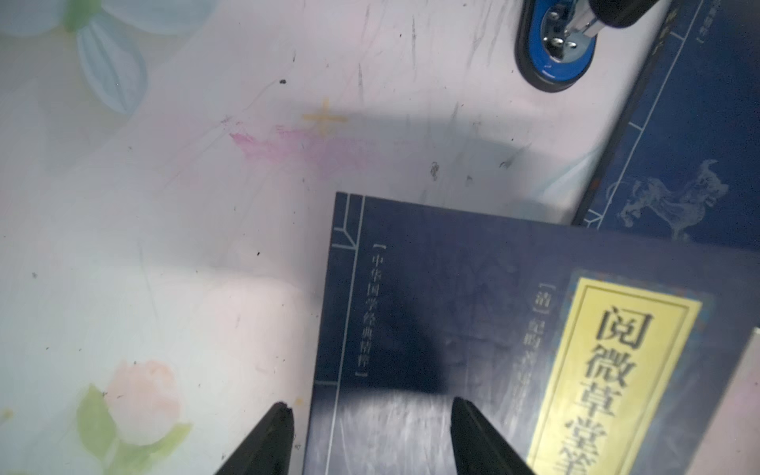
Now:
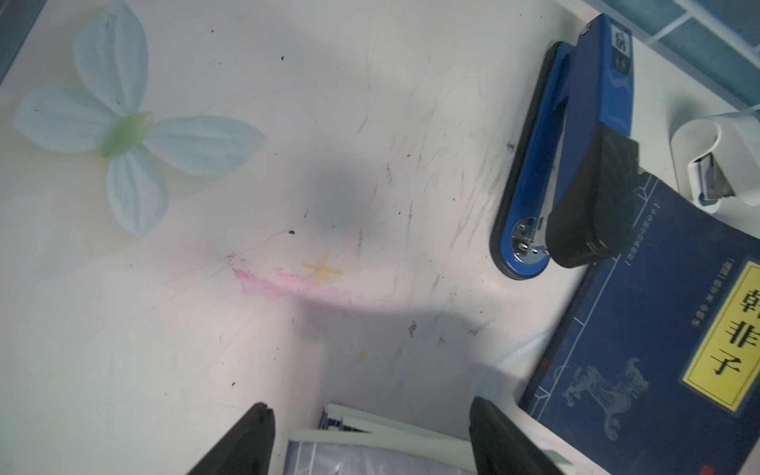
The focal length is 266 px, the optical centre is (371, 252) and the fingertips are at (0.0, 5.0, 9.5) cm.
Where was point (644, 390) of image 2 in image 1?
[722, 195]
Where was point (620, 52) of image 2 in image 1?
out of view
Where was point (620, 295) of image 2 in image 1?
[690, 84]
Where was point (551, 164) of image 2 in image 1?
out of view
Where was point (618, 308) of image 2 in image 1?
[686, 102]
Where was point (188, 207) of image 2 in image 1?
[169, 73]
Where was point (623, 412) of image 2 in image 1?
[694, 225]
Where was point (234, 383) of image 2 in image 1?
[258, 253]
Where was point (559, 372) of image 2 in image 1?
[612, 190]
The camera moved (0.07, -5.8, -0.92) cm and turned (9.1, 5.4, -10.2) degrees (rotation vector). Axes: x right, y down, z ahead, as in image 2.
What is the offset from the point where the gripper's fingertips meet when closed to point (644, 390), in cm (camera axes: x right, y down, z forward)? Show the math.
Match in image 1: (722, 195)
Lens distortion: small, but non-square pixels can throw off triangulation
Depth by eye ≈ 17.9 cm
Right of the camera ≈ 18.4 cm
Down from the camera ≈ 8.6 cm
From the fingertips = (right, down, depth) − fingertips = (18.4, 8.6, 17.9) − (0.0, 5.0, 9.5) = (18.4, 3.6, 8.4) cm
If I closed now, would that point be between the fingertips? no
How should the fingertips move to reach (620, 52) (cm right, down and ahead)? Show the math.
Match in image 1: out of view, so can't triangulate
Depth by eye ≈ 15.2 cm
Right of the camera ≈ 14.2 cm
Down from the camera ≈ -10.7 cm
From the fingertips = (right, down, depth) − fingertips = (14.2, -10.7, 15.2) − (0.0, 5.0, 9.5) = (14.2, -15.7, 5.7) cm
If I closed now, would that point be between the fingertips? no
